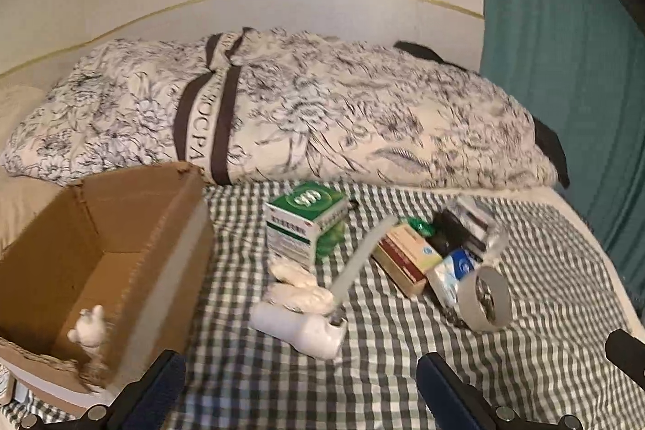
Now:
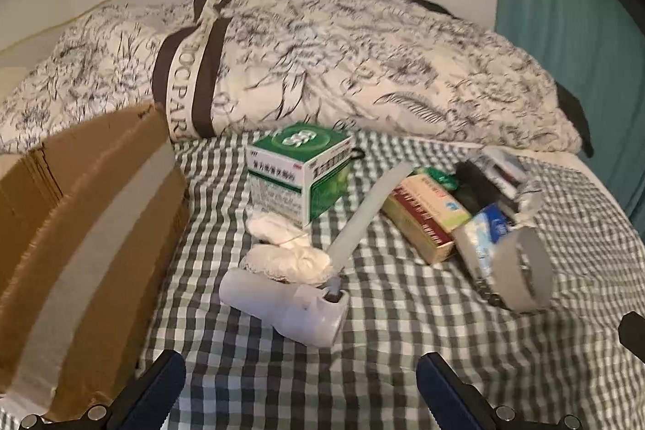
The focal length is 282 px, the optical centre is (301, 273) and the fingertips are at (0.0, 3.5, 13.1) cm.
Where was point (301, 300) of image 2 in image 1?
[313, 326]
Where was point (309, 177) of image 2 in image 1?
[316, 232]
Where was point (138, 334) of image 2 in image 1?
[180, 350]
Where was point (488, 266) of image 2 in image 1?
[453, 298]
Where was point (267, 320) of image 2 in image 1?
[287, 340]
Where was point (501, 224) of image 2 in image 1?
[466, 264]
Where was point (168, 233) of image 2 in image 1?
[203, 273]
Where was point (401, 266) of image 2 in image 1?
[386, 299]
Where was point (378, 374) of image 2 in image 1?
[369, 378]
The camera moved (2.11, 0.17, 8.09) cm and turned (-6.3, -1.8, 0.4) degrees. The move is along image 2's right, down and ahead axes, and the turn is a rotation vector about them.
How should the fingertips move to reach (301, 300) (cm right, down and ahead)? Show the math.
Same point in image 1: (313, 326)
Lens distortion: small
Corrected for the turn = (313, 326) rotated by (6.3, 1.8, -0.4) degrees = (322, 294)
Parallax in x = 322 - 301 = 21 px
Pixels from centre = 322 - 301 = 21 px
Depth = (focal length · move right - pixels from centre · move ahead) / parallax = (282 · 2.11 - 21 · 8.09) / 21 = (595.02 - 169.89) / 21 = 425.13 / 21 = 20.2 cm
Right of the camera = (x - centre x) · depth / focal length = (301 - 301) · 20.2 / 282 = 0.0 cm
Down from the camera = (y - centre y) · depth / focal length = (300 - 273) · 20.2 / 282 = 1.9 cm
Offset = (right, down, depth) - fingertips = (0.0, 1.9, 20.2) - (0.0, 3.5, 13.1) = (0.0, -1.6, 7.1) cm
Would closing now pinch that exact spot? no
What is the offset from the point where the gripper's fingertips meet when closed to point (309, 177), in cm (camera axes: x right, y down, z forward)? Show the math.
Same point in image 1: (316, 232)
Lens distortion: too large to triangulate
Depth ≈ 25.3 cm
Right of the camera ≈ 0.8 cm
Down from the camera ≈ -8.9 cm
Offset = (right, down, depth) - fingertips = (0.8, -8.9, 25.3) - (0.0, 3.5, 13.1) = (0.8, -12.4, 12.2) cm
Would closing now pinch that exact spot? no
